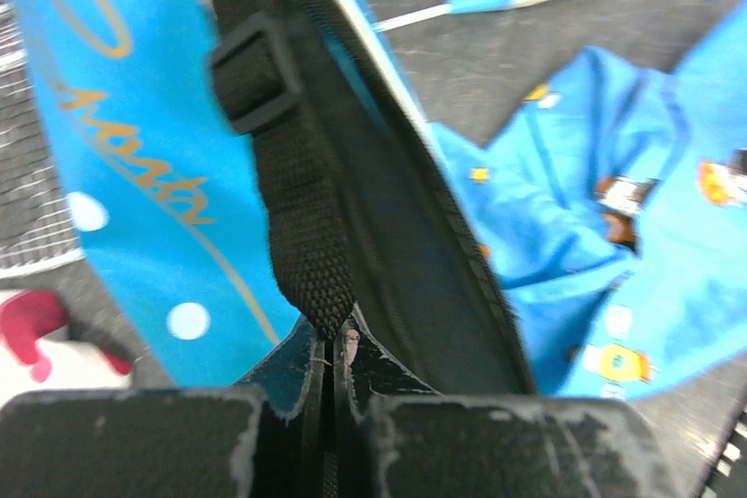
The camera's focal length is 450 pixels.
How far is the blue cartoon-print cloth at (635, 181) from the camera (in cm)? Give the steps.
Physical size ~ 22.9 cm
Opposite edges: (596, 47), (692, 375)
Size in pixels = sqrt((692 - 596)**2 + (375 - 47)**2) = 342 px
Distance = focal length * physical size / size in pixels = 450 * 22.9 / 342 = 30.1 cm
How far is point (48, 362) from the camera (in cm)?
27.1
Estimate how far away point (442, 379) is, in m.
0.175
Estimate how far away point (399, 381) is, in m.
0.080
